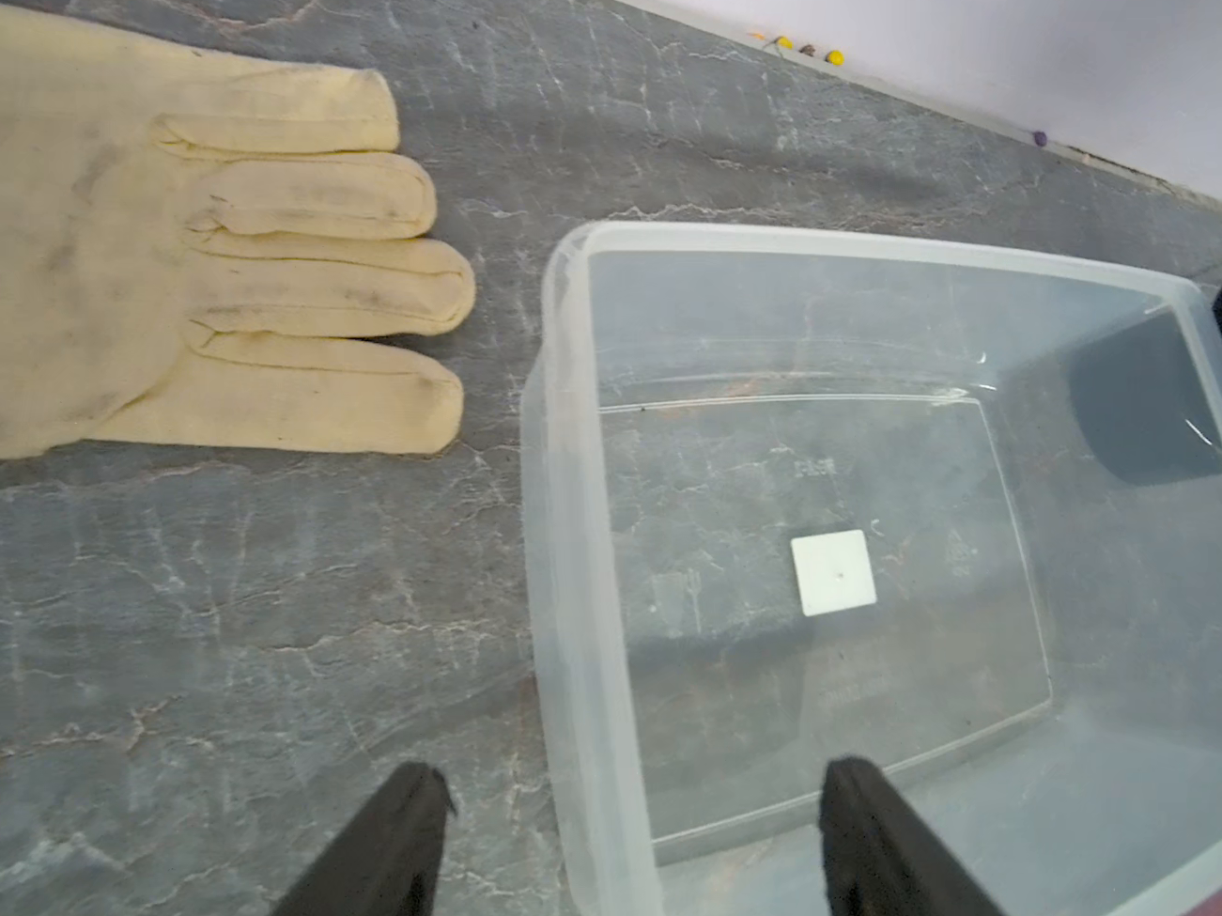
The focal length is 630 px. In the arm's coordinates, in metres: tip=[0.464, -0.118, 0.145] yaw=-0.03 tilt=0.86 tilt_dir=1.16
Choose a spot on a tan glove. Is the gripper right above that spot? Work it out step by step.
Tan glove: at (54, 272)
Where the gripper would land: (465, 719)
Error right in the image ≈ -0.129 m
Error up in the image ≈ 0.117 m
Image right, in the arm's axes = (cos(yaw), sin(yaw)) = (cos(-0.03), sin(-0.03)) = (1.000, -0.030)
Image up, in the arm's axes = (-sin(yaw), cos(yaw)) = (0.030, 1.000)
Move = error right × image right + error up × image up = -0.129 × (1.000, -0.030) + 0.117 × (0.030, 1.000) = (-0.125, 0.121) m
Target = tip + move = (0.464, -0.118) + (-0.125, 0.121) = (0.339, 0.003) m
Distance to move = √((-0.125)² + 0.121²) = 0.174 m
Lined up (within 0.02 m)? 0.174 ≥ 0.02, so no
